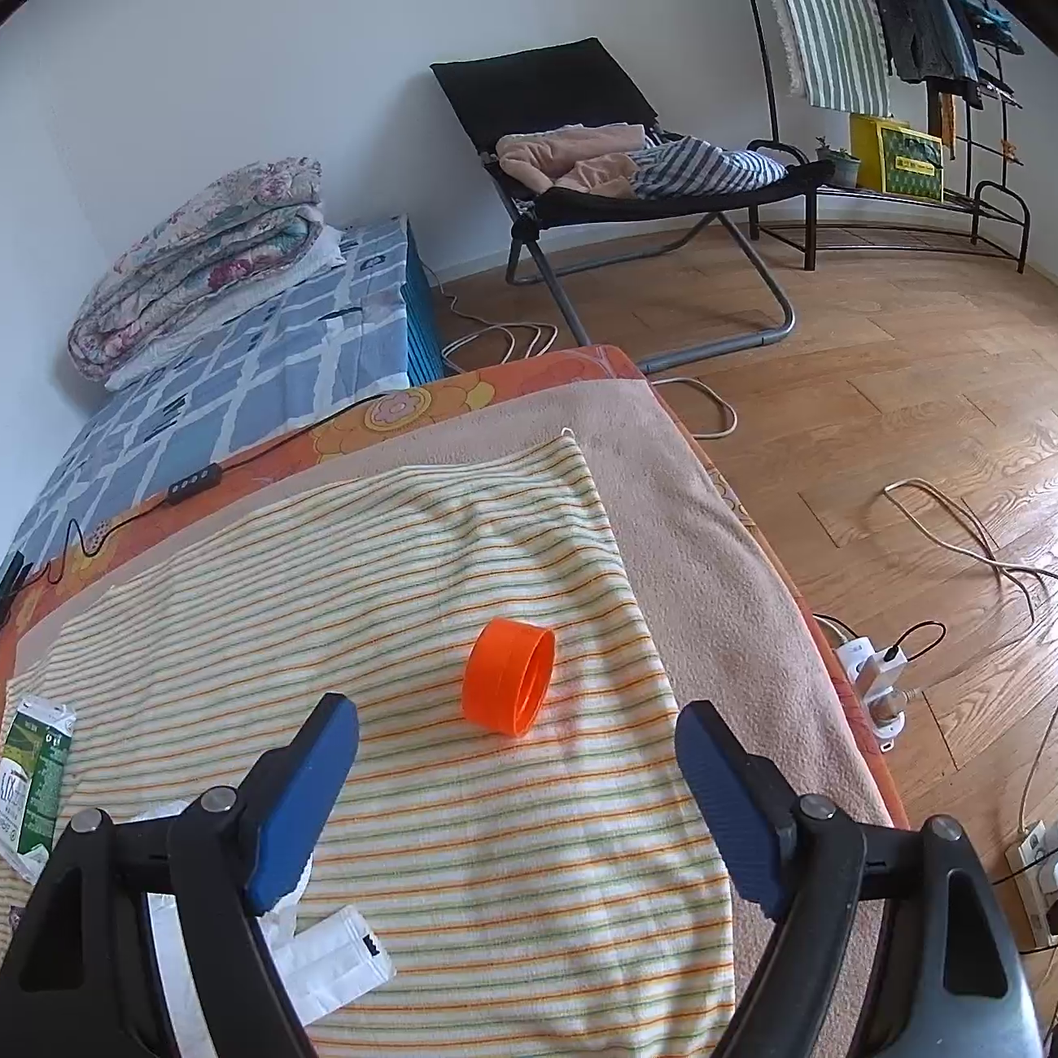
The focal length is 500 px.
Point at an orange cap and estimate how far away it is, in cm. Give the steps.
Pixel: (509, 670)
Edge pixels: (490, 728), (524, 623)
Apparent size = √((524 − 490)² + (728 − 623)²) = 110 px
Actual size ≈ 4.4 cm
Depth = focal length × actual size ÷ apparent size = 500 × 4.4 ÷ 110 = 20.0 cm
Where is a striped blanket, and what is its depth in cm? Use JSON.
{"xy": [540, 883], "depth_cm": 16.8}
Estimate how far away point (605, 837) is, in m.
0.176
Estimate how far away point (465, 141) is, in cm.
111.6
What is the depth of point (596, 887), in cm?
16.4
